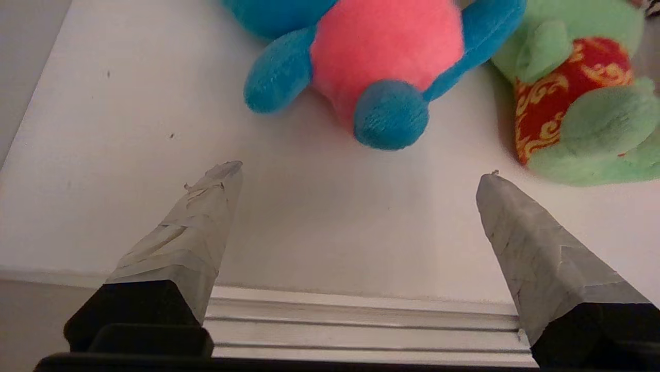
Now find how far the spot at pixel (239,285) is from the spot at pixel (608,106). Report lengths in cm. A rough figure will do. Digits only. 20
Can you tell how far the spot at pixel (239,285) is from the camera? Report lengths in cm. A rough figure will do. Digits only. 16
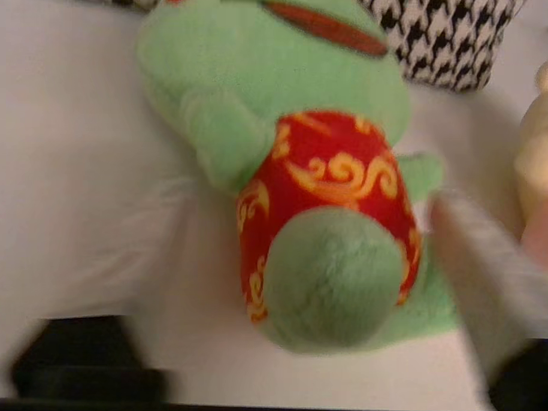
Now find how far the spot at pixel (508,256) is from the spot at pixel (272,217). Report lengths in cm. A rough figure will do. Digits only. 7
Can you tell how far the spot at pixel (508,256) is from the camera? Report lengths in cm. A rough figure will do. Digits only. 10
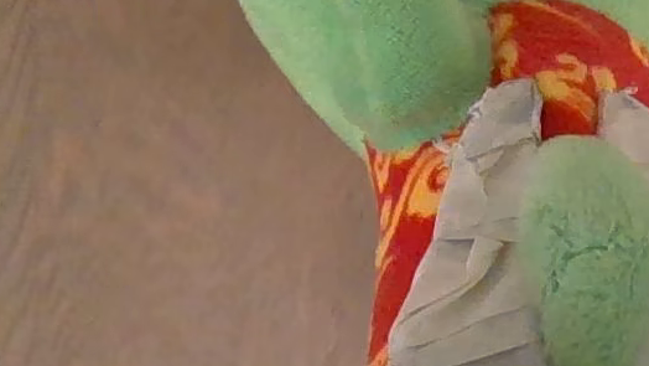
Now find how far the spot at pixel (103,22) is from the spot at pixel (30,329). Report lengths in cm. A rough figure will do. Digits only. 21
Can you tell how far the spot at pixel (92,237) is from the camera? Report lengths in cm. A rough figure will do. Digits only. 58
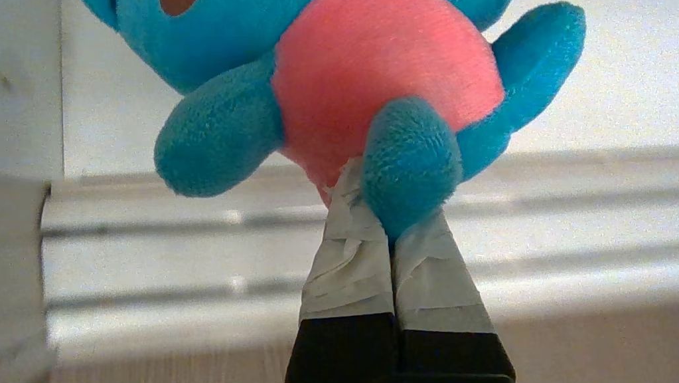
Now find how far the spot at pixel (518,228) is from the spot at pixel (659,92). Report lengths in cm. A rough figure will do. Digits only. 14
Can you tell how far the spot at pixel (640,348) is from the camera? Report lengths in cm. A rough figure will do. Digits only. 36
